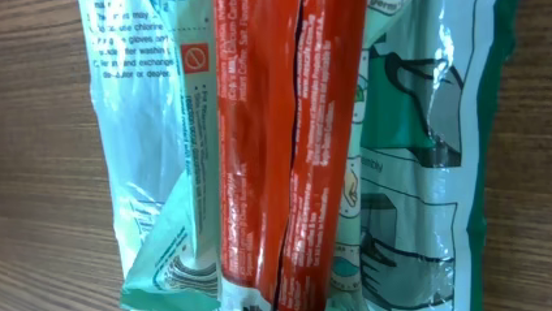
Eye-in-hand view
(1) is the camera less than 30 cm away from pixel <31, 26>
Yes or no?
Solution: yes
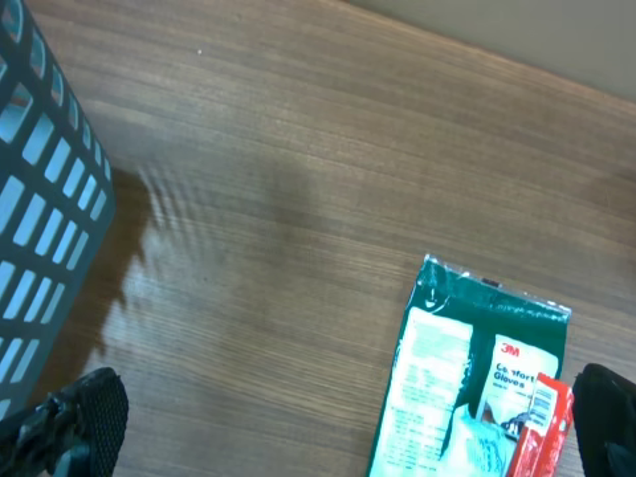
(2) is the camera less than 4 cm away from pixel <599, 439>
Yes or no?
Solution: no
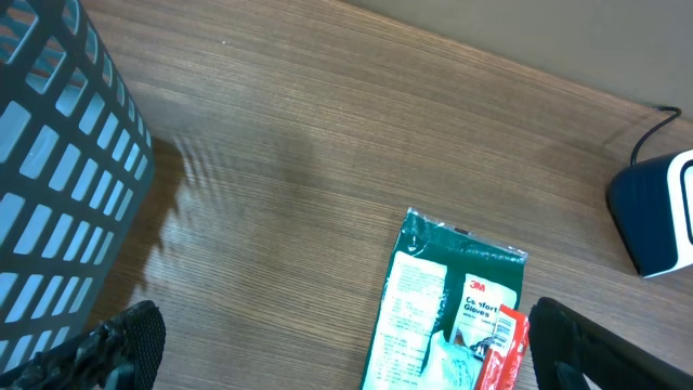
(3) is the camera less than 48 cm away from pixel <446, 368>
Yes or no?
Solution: yes
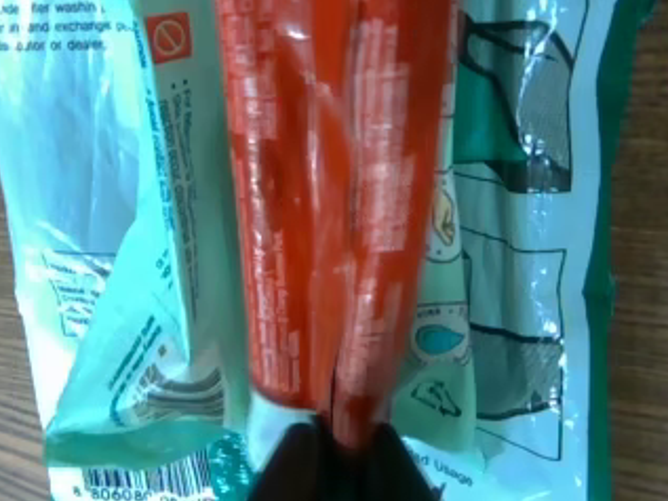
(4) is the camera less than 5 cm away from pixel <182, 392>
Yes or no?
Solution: no
